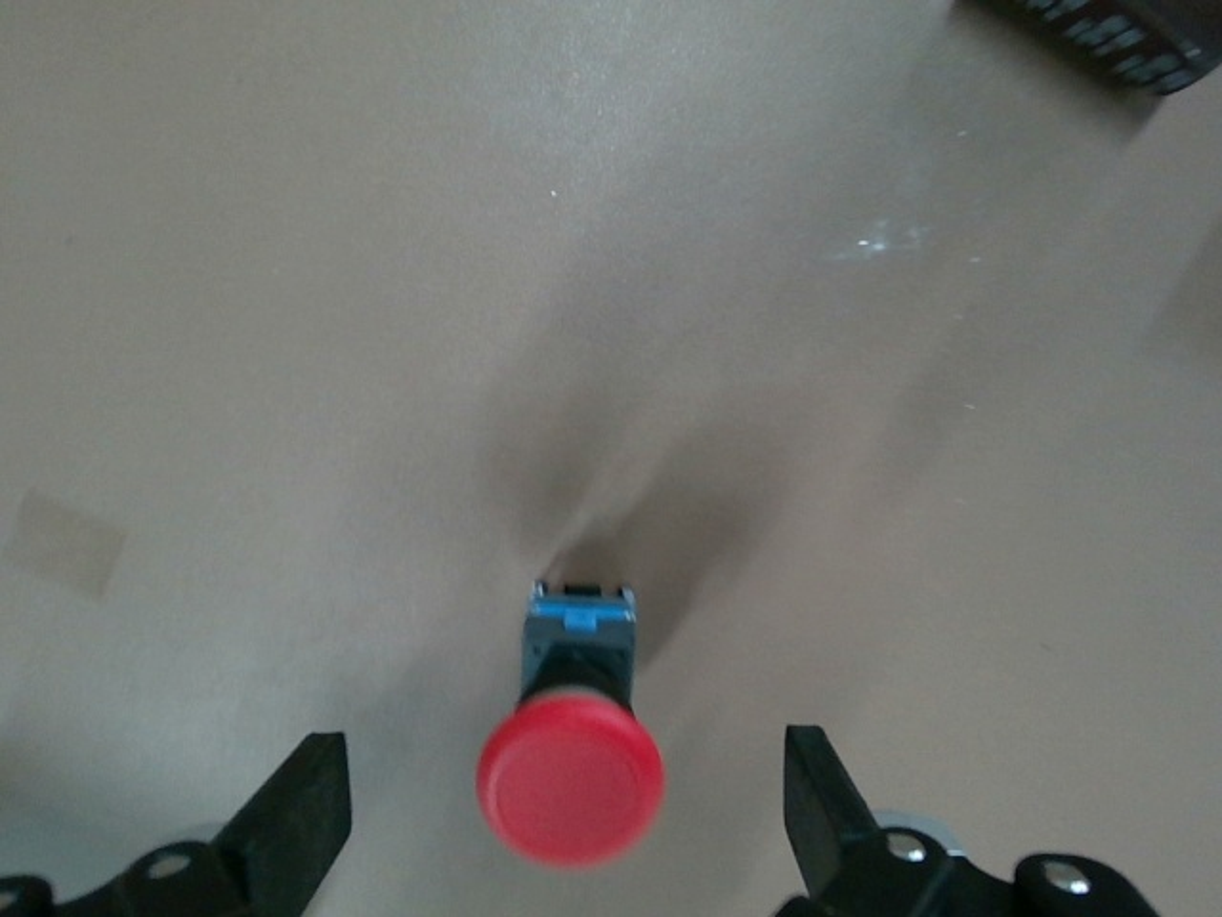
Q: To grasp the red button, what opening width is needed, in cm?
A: 3.8
